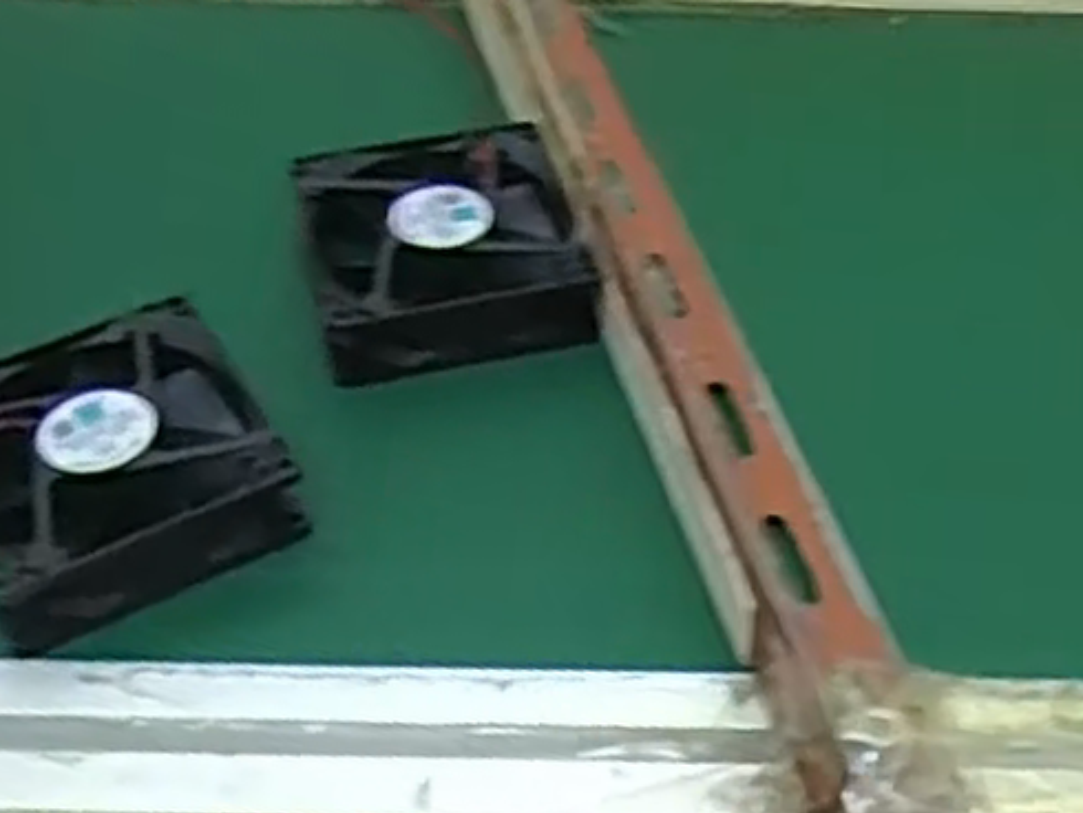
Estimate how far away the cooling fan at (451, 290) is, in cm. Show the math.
Opposite edges: (307, 275), (576, 222)
Physical span ≈ 8.3 cm
Span in the image = √((576 - 307)² + (275 - 222)²) = 274 px
Focal length ≈ 1570 px
Depth = focal length × physical span / span in the image = 1570 × 8.3 / 274 = 47.6 cm
